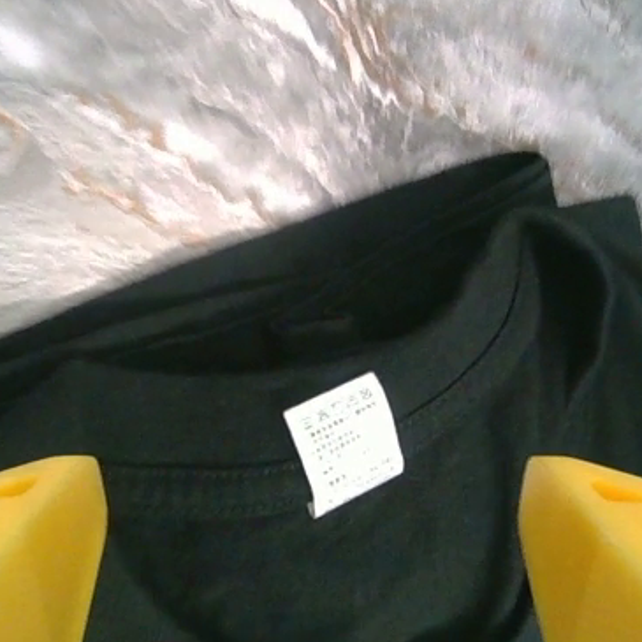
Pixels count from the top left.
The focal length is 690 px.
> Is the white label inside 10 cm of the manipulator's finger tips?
Yes
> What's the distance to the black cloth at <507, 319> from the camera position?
Approximately 19.0 cm
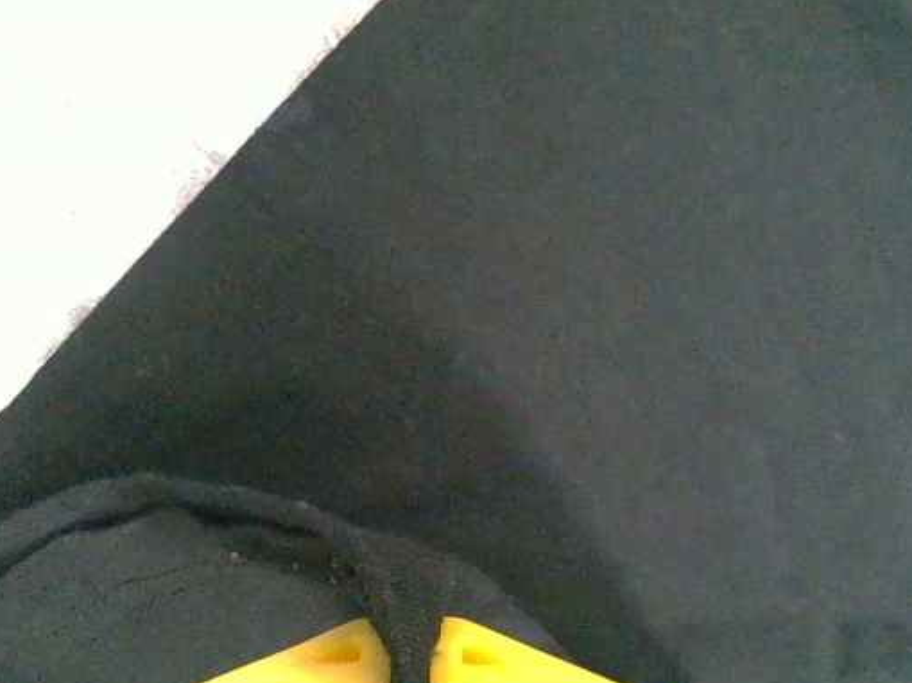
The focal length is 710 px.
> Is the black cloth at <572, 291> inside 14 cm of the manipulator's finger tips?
Yes
